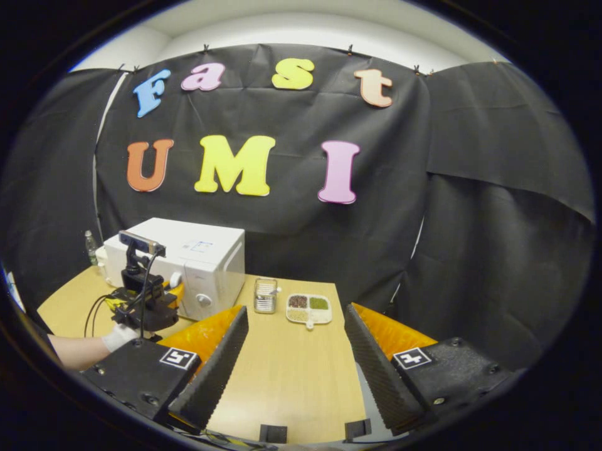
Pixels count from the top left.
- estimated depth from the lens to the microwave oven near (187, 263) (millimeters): 434
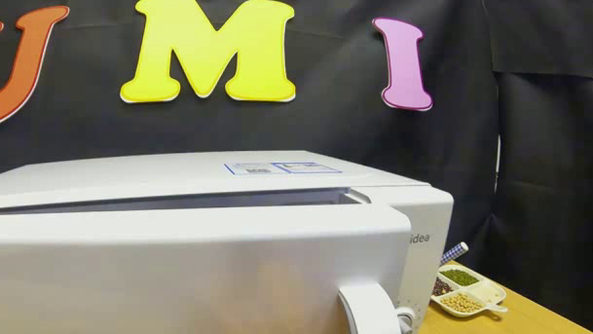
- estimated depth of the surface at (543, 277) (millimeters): 659
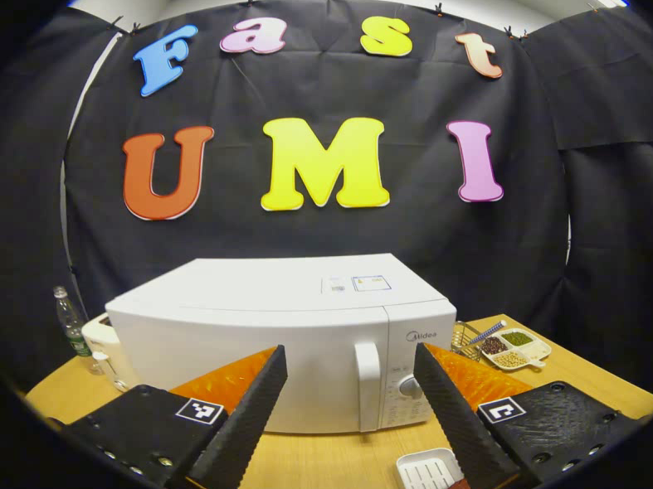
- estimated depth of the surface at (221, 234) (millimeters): 646
